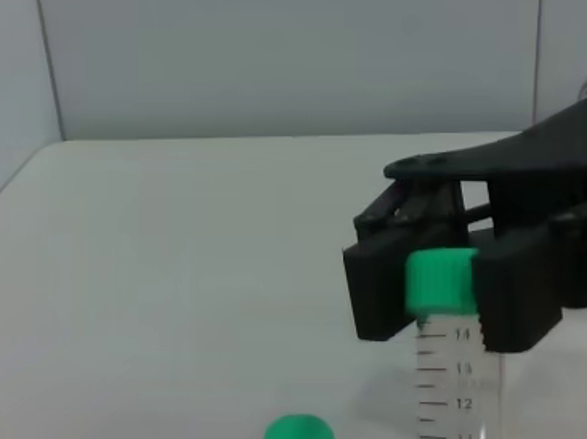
Q: Would the surface at x=172, y=431 be farther from the viewpoint than the surface at x=225, y=258?
A: No.
Q: Could you estimate how far the surface at x=132, y=56 is from the camera? Reply in plain English.
A: 77.0 centimeters, roughly.
Q: In this picture, how far from the camera is the surface at x=156, y=202? Reply in plain English.
A: Looks like 67.6 centimeters.
Q: Estimate how far the surface at x=167, y=225 lies from the surface at x=259, y=76 in the physical scene. Reply in plain English.
A: ~18.0 centimeters
Q: in the picture how much farther away the surface at x=260, y=79 is than the surface at x=167, y=225
Reply in plain English.
A: Depth difference is 12.5 centimeters.
Q: Is the camera more than 190 centimeters away from the surface at x=259, y=76?
A: No.
